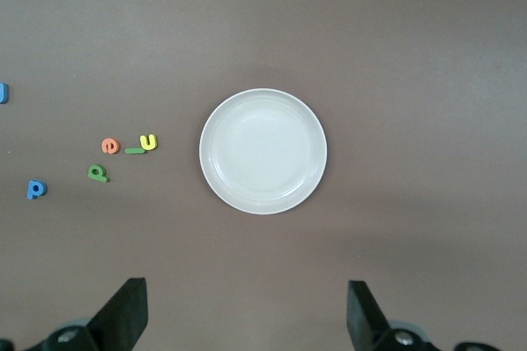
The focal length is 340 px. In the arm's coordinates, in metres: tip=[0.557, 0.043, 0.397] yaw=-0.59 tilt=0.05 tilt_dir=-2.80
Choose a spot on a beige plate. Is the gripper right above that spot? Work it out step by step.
Beige plate: at (262, 151)
Going straight down, the gripper lands at: (270, 163)
Gap right in the picture ≈ -0.013 m
Gap up in the picture ≈ 0.019 m
Picture right, in the arm's axes = (cos(yaw), sin(yaw)) = (cos(-0.59), sin(-0.59)) = (0.831, -0.556)
Picture up, in the arm's axes = (-sin(yaw), cos(yaw)) = (0.556, 0.831)
Move = gap right × picture right + gap up × picture up = -0.013 × (0.831, -0.556) + 0.019 × (0.556, 0.831) = (0.000, 0.023) m
Goal = tip + move = (0.557, 0.043) + (0.000, 0.023) = (0.557, 0.066) m
Distance to move = √(0.000² + 0.023²) = 0.023 m
Lined up (within 0.02 m)? 0.023 ≥ 0.02, so no
